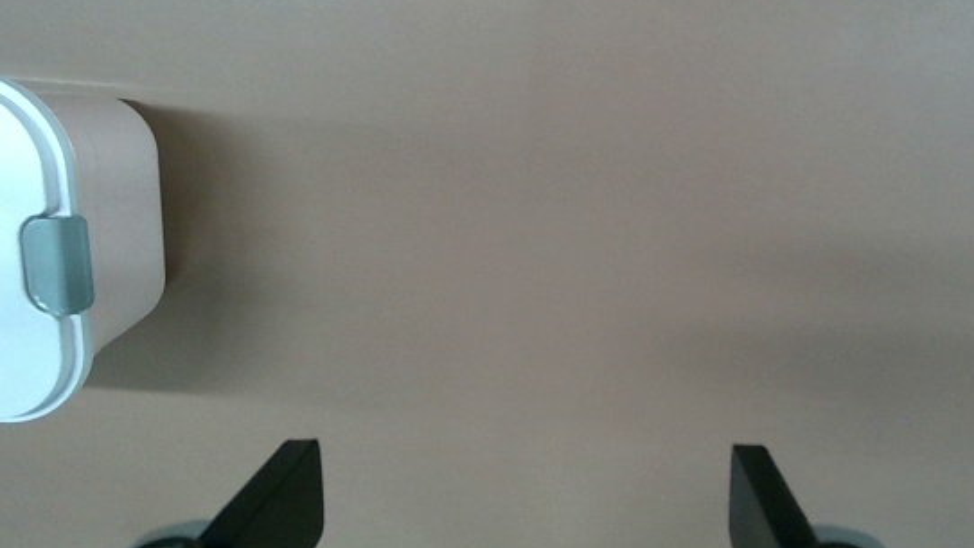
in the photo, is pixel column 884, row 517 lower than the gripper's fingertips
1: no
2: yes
2: yes
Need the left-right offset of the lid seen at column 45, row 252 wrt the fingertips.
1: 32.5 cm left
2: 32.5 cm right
1: 32.5 cm left
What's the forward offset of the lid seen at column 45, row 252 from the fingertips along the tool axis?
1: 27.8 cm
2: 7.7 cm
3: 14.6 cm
1: 27.8 cm
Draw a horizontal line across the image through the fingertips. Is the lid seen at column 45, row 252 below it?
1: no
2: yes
1: no
